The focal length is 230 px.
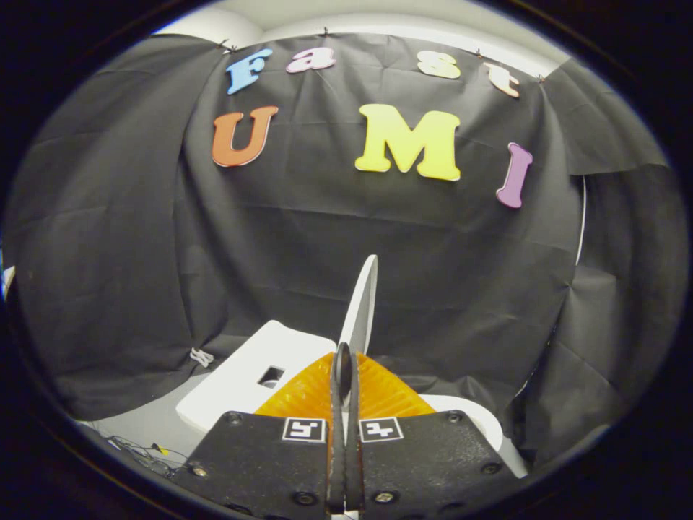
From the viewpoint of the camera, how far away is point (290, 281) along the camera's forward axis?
1052 millimetres

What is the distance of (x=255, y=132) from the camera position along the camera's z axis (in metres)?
0.827

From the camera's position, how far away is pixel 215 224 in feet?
3.199

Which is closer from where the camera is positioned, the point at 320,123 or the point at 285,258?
the point at 320,123

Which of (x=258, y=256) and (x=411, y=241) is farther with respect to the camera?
(x=258, y=256)

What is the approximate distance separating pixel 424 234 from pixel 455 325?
52.2 centimetres

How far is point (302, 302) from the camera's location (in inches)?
42.16

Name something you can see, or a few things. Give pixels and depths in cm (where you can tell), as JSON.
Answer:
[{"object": "black cloth wall", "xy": [457, 275], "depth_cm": 90.3}, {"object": "white toilet lid", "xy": [364, 304]}]

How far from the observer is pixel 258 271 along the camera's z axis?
42.21 inches

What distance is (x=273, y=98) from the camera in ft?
2.557

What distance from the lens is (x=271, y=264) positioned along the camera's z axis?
1046 mm

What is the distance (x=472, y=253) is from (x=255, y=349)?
869 mm

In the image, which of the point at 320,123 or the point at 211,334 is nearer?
the point at 320,123

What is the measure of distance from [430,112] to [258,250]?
102.8 centimetres

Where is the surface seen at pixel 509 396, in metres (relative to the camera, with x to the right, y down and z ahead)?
(0.957, 0.916, 0.853)

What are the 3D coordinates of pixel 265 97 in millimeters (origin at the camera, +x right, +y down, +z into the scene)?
(-388, -893, 779)

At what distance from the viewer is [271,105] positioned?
79.3 centimetres

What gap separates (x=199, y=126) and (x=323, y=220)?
2.873 feet
